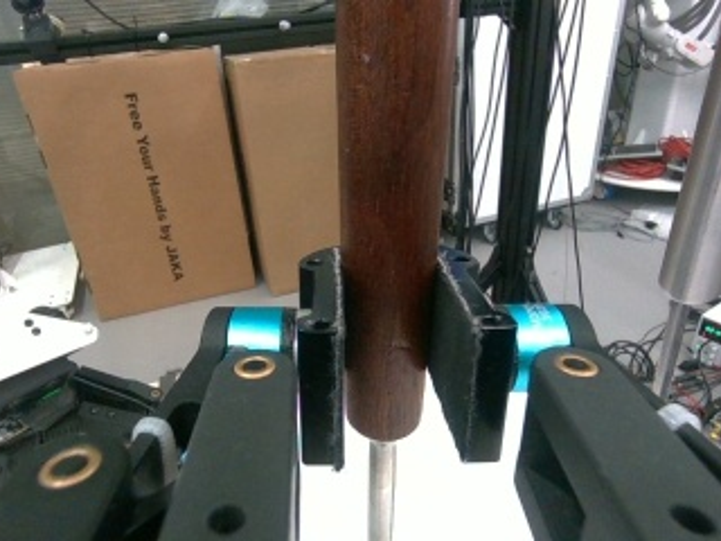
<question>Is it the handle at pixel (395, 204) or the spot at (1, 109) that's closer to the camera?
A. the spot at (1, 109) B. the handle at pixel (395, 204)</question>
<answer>B.</answer>
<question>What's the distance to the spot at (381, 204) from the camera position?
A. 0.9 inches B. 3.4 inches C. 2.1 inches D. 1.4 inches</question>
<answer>B.</answer>
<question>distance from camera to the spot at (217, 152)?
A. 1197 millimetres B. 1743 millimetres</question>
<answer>B.</answer>
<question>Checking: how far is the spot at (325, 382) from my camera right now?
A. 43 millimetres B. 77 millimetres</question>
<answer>B.</answer>
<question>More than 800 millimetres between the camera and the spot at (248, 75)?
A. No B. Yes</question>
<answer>B.</answer>
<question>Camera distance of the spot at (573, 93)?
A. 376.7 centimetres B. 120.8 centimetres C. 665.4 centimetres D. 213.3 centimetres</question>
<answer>D.</answer>
